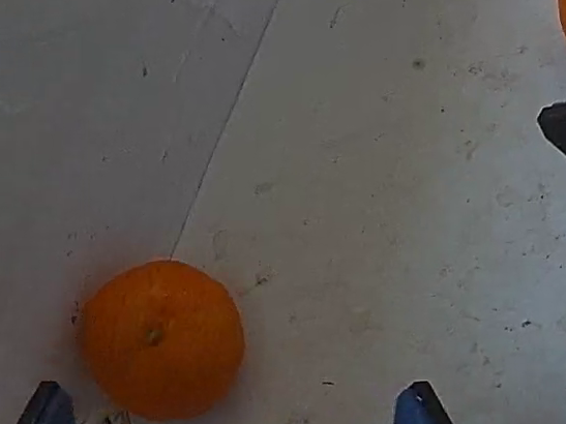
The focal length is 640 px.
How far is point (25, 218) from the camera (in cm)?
13.9
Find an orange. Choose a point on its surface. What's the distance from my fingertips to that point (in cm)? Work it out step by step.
Where the fingertips would meet: pixel (231, 405), depth ≈ 13.1 cm
Orange: pixel (162, 343), depth ≈ 15.1 cm
Ahead = object depth - fingertip depth = 15.1 - 13.1 = 2.0 cm
Right of the fingertips ≈ -1.6 cm
Down from the fingertips ≈ -1.0 cm
Straight-line distance = √(ahead² + right² + down²) = √(2.0² + (-1.6)² + (-1.0)²) = 2.7 cm
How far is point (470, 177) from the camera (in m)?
0.160
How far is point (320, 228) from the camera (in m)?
0.174
